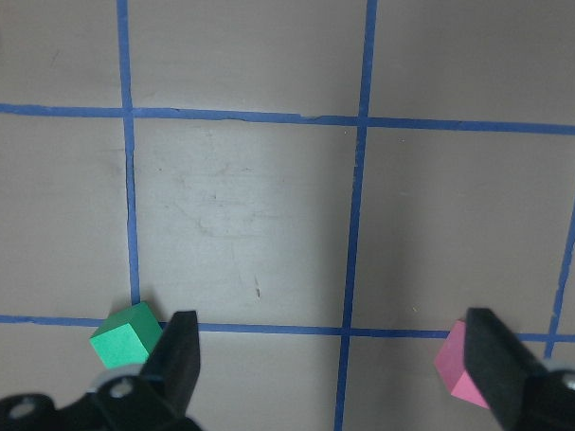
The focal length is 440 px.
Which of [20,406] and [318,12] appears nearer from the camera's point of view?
[20,406]

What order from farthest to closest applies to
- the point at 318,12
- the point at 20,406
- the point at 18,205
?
1. the point at 18,205
2. the point at 318,12
3. the point at 20,406

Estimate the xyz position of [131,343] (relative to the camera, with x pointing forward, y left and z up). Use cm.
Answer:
(46.0, 16.0, -13.1)

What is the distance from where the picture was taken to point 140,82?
445 mm

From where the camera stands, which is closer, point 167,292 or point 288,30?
point 288,30

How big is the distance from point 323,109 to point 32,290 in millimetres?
379

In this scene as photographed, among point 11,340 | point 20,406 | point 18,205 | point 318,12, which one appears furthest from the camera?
point 11,340

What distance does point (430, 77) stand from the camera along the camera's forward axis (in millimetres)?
439

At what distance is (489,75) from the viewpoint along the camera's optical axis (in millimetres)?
438

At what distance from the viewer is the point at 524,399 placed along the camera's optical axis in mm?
104

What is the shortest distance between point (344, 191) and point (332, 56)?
0.452 feet

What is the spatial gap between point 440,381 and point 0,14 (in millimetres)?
612

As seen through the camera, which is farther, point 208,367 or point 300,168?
point 208,367

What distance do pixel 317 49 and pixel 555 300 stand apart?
385 millimetres

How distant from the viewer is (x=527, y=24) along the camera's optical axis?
425mm

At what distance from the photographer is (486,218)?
47.5 cm

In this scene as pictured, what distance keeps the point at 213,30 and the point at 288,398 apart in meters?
0.42

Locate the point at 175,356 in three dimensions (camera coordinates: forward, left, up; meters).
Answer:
(0.120, 0.030, -0.038)

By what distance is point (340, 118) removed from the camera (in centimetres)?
45.1

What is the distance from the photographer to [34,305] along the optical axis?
0.51m

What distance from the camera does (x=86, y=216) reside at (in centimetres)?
48.2

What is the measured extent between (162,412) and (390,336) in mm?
459

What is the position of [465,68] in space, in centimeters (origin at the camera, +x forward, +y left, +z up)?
(43.6, -17.8, 14.7)
